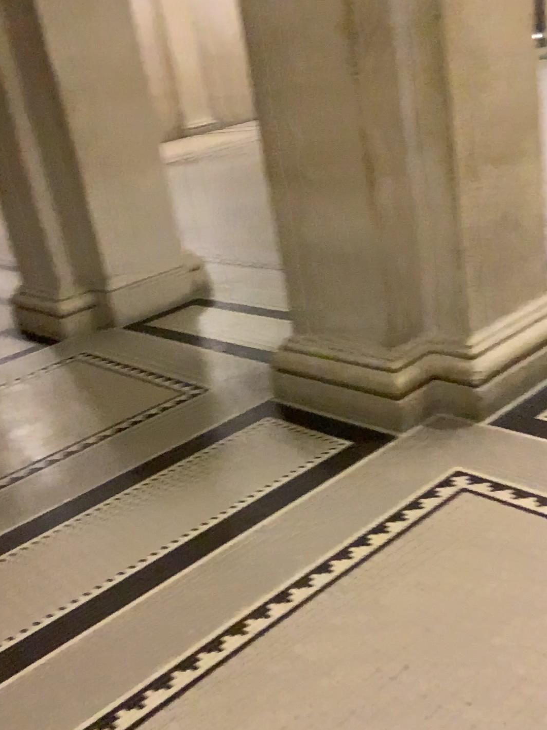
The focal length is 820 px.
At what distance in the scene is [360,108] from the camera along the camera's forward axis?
9.21 ft

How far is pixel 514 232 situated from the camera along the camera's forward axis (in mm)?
2954

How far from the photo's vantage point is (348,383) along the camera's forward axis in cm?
312

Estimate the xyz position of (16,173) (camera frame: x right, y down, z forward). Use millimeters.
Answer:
(-1479, -1096, 4736)

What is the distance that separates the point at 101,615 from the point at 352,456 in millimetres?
1066

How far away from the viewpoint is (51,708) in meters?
1.95

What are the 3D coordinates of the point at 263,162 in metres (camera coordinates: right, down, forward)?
(-0.04, -0.74, 3.02)

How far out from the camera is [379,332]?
3113mm

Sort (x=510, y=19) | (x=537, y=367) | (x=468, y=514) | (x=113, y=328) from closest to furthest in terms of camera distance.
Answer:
1. (x=468, y=514)
2. (x=510, y=19)
3. (x=537, y=367)
4. (x=113, y=328)

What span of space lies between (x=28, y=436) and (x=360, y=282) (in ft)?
5.32

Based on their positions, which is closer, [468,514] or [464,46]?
[468,514]

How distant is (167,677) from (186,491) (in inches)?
37.3

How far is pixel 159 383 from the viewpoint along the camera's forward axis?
3.93 m

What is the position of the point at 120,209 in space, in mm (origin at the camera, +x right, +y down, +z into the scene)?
(-922, -939, 4967)

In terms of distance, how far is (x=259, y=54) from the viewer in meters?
2.86

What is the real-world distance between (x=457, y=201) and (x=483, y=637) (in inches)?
64.0

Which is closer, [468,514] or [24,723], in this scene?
[24,723]

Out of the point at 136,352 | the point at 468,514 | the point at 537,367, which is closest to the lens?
the point at 468,514

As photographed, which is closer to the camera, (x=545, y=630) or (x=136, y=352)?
(x=545, y=630)

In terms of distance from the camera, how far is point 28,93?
4.66 metres

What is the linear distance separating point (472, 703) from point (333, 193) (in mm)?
1882

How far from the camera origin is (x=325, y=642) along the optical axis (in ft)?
6.63

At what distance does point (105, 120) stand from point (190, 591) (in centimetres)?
329
